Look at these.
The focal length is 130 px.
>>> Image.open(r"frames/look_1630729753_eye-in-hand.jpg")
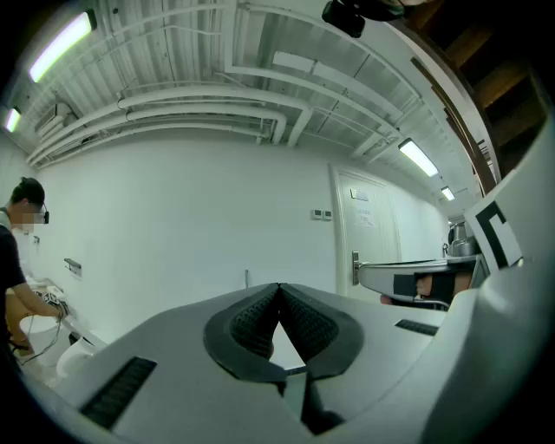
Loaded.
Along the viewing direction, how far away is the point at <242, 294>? It's 8.3 centimeters away.
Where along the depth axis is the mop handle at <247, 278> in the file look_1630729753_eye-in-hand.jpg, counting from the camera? That's 95.2 centimeters.
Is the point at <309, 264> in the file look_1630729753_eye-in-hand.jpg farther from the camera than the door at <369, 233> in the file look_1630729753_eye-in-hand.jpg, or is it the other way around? The door at <369, 233> in the file look_1630729753_eye-in-hand.jpg is further.
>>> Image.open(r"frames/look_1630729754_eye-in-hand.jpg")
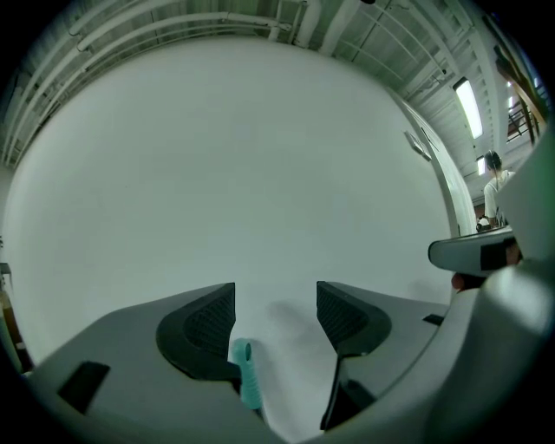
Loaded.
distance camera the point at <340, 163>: Maybe 19.8 centimeters.
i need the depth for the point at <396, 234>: Roughly 19.8 centimeters.
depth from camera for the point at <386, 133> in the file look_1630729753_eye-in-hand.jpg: 123.2 centimeters.
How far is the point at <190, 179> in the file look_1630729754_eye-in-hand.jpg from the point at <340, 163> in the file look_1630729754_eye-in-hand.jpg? Looks like 22.7 centimeters.
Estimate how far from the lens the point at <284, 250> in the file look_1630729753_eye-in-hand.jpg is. It's about 108.6 centimeters away.
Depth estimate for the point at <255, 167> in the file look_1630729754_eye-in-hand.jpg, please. Around 16.4 centimeters.
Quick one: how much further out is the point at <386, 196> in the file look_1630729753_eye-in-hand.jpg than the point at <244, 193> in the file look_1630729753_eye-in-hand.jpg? Roughly 56.2 centimeters.
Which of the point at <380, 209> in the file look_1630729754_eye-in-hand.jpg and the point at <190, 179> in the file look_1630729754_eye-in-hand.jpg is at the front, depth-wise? Closer: the point at <190, 179> in the file look_1630729754_eye-in-hand.jpg
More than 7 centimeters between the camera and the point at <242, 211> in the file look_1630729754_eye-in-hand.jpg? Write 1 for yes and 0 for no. 1
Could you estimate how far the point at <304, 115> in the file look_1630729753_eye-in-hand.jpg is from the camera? Estimated at 99.4 centimeters.
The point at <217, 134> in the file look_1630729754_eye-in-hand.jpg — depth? The depth is 16.4 centimeters.
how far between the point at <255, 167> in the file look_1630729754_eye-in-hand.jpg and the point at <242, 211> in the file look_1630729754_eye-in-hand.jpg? The distance is about 6.2 centimeters.
